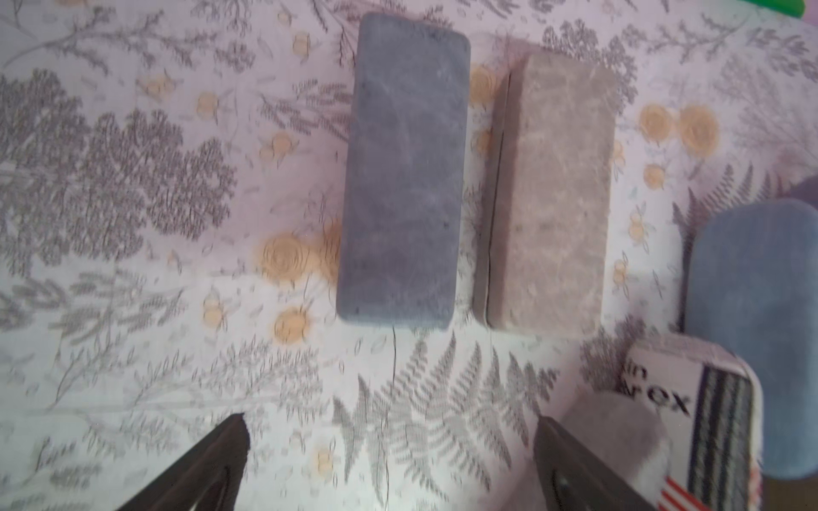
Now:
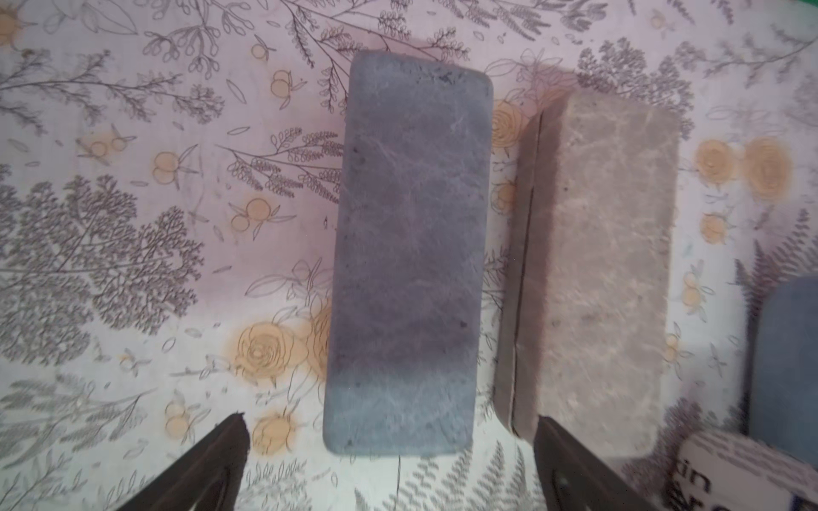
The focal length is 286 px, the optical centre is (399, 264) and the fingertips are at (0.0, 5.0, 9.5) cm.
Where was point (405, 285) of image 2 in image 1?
[401, 191]
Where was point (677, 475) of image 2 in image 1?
[624, 374]
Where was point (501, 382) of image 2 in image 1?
[478, 290]
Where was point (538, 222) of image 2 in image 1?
[506, 154]
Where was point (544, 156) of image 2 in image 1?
[511, 103]
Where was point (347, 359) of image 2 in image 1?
[356, 245]
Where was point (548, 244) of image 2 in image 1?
[513, 168]
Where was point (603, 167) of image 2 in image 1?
[557, 110]
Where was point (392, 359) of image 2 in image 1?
[390, 248]
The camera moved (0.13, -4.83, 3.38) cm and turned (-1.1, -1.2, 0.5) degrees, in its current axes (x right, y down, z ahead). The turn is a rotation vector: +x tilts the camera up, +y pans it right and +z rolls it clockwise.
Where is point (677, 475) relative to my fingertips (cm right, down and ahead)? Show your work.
Same point in image 1: (624, 374)
Lens distortion: small
Without the rotation = (624, 374) rotated by (1.1, 1.2, -0.5) degrees = (633, 368)
Disparity in y = 368 − 475 = -107 px
Pixels from centre = 368 − 264 = 104 px
Depth = (focal length × move down − pixels from centre × move ahead) / disparity = (286 × (-4.83) − 104 × 3.38) / (-107) = (-1381.38 − 351.52) / (-107) = -1732.9 / (-107) = 16.2 cm
Right of the camera ≈ 15.9 cm
Down from the camera ≈ 11.2 cm
From the fingertips = (right, down, depth) − fingertips = (15.9, 11.2, 16.2) − (0.0, 5.0, 9.5) = (15.9, 6.2, 6.7) cm
Between the fingers? no
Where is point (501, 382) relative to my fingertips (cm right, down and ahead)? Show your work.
Same point in image 1: (478, 290)
Lens distortion: small
Without the rotation = (478, 290) rotated by (1.1, 1.2, -0.5) degrees = (485, 284)
Disparity in y = 284 − 382 = -98 px
Pixels from centre = 284 − 264 = 20 px
Depth = (focal length × move down − pixels from centre × move ahead) / disparity = (286 × (-4.83) − 20 × 3.38) / (-98) = (-1381.38 − 67.6) / (-98) = -1448.98 / (-98) = 14.8 cm
Right of the camera ≈ 5.3 cm
Down from the camera ≈ 5.7 cm
From the fingertips = (right, down, depth) − fingertips = (5.3, 5.7, 14.8) − (0.0, 5.0, 9.5) = (5.3, 0.7, 5.3) cm
Between the fingers? no
